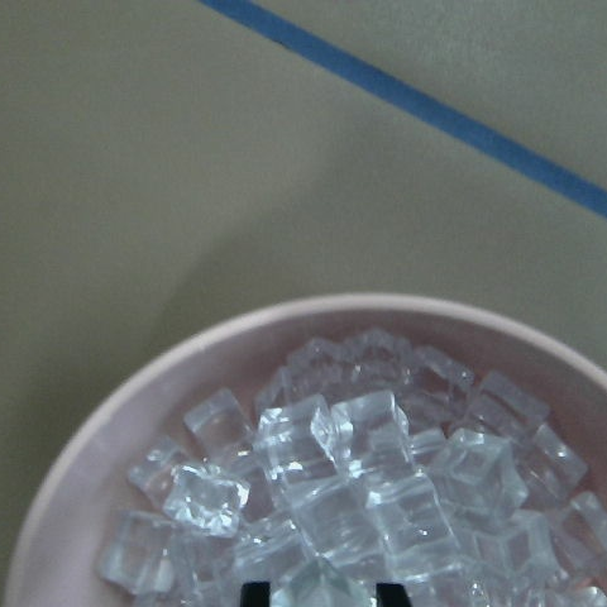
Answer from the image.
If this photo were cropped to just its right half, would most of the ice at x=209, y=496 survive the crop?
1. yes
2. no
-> 2. no
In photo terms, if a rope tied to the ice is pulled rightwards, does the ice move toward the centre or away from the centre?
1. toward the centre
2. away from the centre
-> 1. toward the centre
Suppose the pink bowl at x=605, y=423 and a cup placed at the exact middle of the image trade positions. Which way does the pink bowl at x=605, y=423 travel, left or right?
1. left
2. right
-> 1. left
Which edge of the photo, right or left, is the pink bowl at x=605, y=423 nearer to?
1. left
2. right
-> 2. right
